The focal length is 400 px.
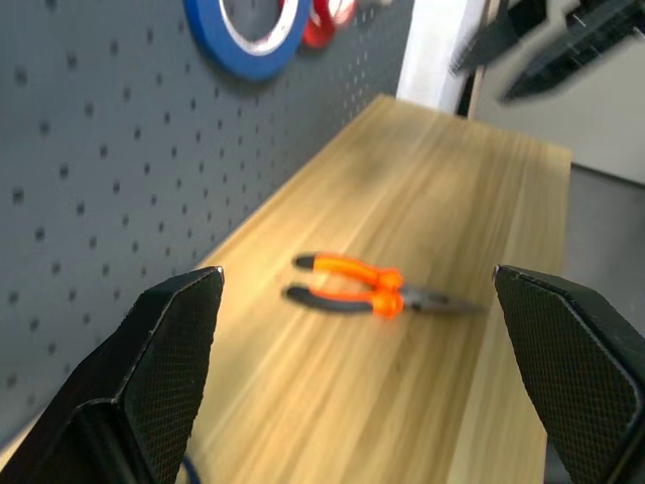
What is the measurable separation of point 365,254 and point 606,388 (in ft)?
0.94

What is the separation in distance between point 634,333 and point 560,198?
0.44 metres

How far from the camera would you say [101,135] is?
21.1cm

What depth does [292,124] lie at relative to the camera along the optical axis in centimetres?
39.3

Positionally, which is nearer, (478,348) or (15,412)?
(15,412)

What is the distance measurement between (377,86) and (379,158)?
16.5 cm

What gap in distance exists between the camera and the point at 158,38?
0.711 ft

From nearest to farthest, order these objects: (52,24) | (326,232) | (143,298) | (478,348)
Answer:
1. (143,298)
2. (52,24)
3. (478,348)
4. (326,232)

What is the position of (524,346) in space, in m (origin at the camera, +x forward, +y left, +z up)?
(0.090, -0.046, -0.023)

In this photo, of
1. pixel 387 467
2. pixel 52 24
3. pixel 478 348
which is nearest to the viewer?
pixel 52 24

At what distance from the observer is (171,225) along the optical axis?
0.29m

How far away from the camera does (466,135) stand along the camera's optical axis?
1.705ft

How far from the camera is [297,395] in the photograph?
0.26 m

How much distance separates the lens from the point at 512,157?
19.35 inches

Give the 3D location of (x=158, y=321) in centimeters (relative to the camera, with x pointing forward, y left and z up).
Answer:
(6.9, 2.9, -1.3)

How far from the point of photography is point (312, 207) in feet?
1.27

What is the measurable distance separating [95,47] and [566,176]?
501 millimetres

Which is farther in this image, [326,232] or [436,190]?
[436,190]

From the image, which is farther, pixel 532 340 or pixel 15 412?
pixel 15 412

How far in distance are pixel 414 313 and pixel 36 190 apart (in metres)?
0.26

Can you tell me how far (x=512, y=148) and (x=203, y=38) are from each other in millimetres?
419

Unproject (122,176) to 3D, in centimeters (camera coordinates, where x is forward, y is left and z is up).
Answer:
(23.4, 11.9, 4.1)

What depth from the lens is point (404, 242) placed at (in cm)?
36.7
